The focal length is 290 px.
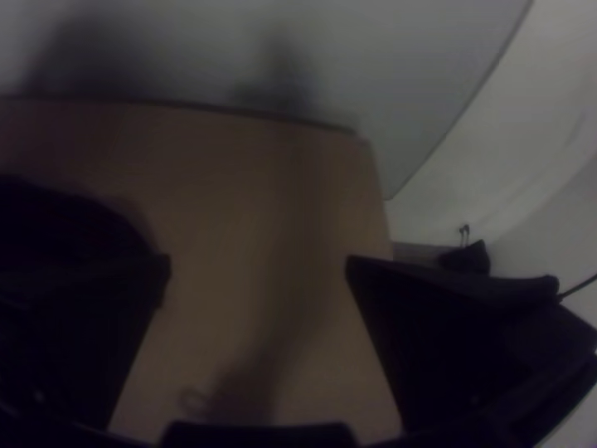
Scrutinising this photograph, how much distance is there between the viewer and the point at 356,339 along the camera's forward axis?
16.24 inches

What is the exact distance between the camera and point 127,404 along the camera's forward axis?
0.910ft

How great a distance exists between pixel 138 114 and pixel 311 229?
1.399ft

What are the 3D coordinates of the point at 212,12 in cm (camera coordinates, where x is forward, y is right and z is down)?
(44.3, -16.4, -42.7)

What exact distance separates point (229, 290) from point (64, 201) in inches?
12.61

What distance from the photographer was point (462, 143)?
79.5 centimetres

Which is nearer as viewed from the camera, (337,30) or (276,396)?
(276,396)

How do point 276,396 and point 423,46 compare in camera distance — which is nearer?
point 276,396

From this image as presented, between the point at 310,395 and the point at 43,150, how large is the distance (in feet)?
2.174

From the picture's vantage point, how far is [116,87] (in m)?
0.573

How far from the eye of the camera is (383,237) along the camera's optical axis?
51.4cm

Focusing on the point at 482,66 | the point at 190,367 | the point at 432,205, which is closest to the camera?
the point at 190,367

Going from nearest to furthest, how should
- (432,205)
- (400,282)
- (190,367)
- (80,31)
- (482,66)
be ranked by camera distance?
1. (400,282)
2. (190,367)
3. (80,31)
4. (482,66)
5. (432,205)

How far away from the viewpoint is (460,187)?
3.321 ft

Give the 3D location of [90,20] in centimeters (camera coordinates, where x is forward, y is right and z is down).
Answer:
(38.9, -46.2, -45.5)

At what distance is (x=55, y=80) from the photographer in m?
0.505

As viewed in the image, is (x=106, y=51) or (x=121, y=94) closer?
(x=106, y=51)

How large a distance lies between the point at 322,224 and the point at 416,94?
453 mm

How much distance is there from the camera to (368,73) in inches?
23.42

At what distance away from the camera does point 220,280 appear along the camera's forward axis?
15.78 inches

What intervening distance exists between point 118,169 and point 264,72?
0.392 meters

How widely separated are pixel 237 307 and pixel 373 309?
1.089 ft

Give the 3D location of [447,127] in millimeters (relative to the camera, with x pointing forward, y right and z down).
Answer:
(740, 458, -272)
